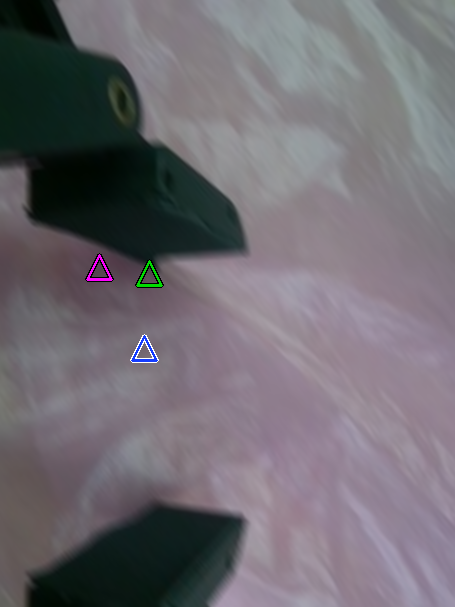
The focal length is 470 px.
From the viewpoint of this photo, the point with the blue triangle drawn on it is ninety-eight millimetres away.
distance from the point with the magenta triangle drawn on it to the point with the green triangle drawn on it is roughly eleven millimetres
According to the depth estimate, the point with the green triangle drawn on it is one hundred three millimetres from the camera.
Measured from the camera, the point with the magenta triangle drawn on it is ninety-nine millimetres away.
